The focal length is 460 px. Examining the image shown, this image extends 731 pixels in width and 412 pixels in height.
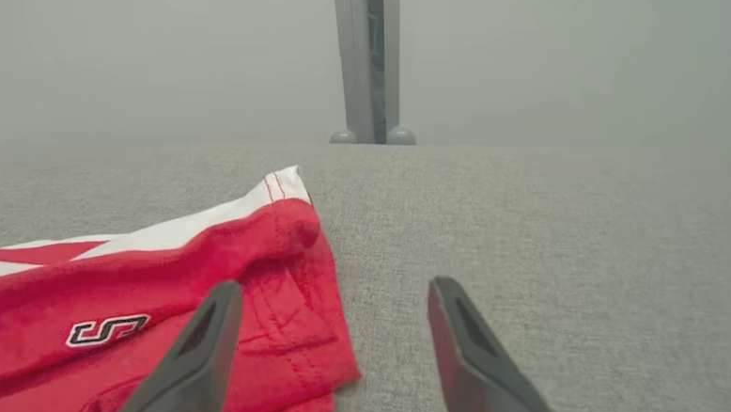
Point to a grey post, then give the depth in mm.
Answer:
[357, 16], 559 mm

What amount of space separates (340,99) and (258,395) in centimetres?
51.5

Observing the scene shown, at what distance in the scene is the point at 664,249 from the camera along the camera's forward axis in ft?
0.71

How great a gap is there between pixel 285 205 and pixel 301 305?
4.1cm

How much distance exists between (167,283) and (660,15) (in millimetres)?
555

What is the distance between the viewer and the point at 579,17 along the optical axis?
52.4cm

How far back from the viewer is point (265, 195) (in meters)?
0.20

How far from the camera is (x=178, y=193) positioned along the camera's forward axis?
276 millimetres

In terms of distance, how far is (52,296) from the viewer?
159 mm

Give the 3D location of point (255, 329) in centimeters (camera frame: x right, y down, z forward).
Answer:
(-3.8, 4.2, 15.2)

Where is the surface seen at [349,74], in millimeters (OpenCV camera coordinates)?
(-23, -163, 597)

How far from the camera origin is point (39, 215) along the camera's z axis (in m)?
0.26

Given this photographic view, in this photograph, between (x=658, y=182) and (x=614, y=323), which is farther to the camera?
(x=658, y=182)

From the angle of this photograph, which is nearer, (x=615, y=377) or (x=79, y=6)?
(x=615, y=377)

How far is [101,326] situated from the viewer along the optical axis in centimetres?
15.5

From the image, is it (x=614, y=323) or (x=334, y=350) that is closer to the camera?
(x=334, y=350)

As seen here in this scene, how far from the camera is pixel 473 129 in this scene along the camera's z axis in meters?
0.61
